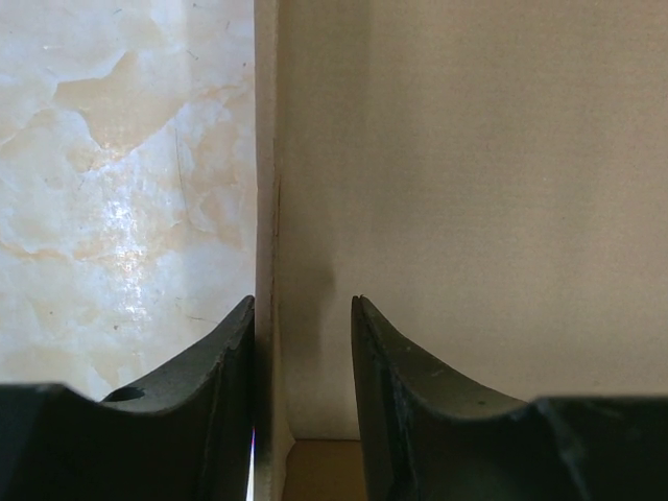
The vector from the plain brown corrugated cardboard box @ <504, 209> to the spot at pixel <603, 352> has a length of 7 centimeters.
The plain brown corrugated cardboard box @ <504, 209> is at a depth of 16 centimeters.
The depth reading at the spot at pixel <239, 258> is 17 centimeters.
